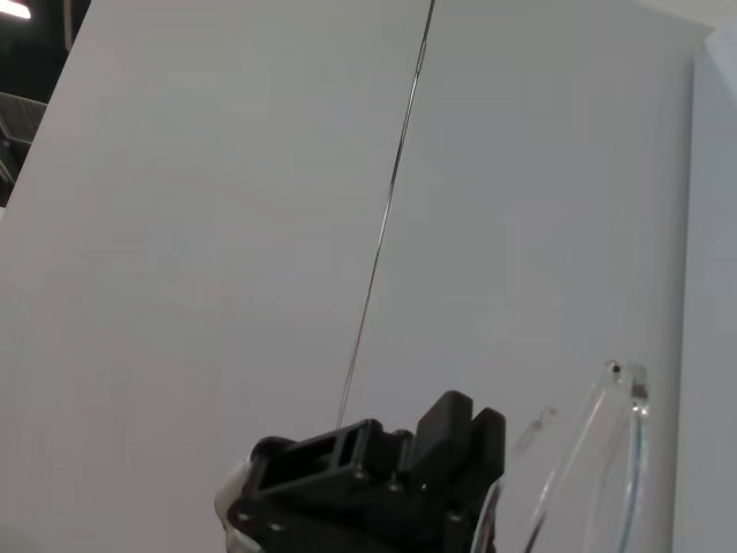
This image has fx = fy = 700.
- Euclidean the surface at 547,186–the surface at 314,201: 27.8 cm
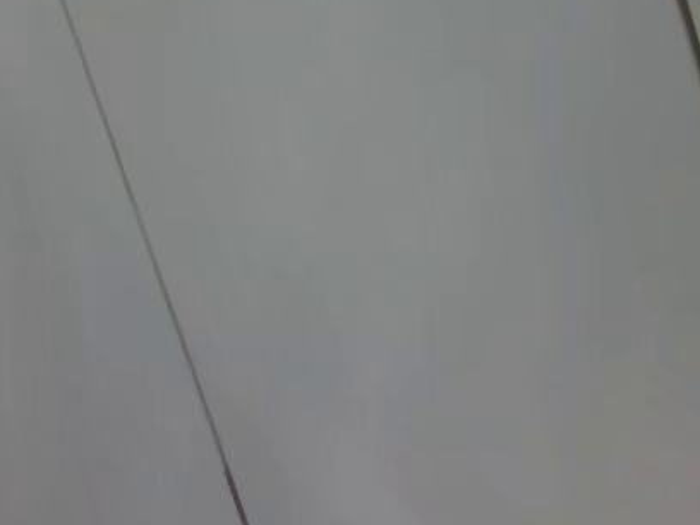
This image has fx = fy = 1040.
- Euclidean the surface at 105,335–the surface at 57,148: 14.1 cm
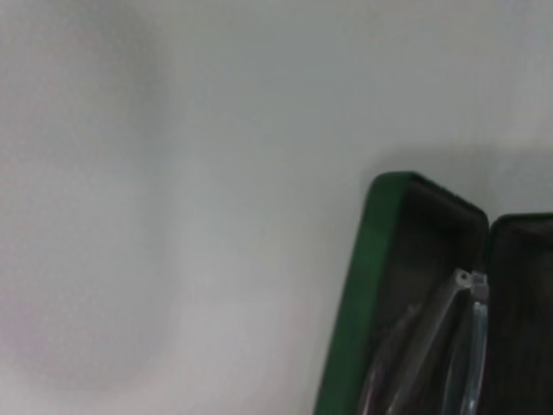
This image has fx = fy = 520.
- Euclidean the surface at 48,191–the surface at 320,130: 11.7 cm
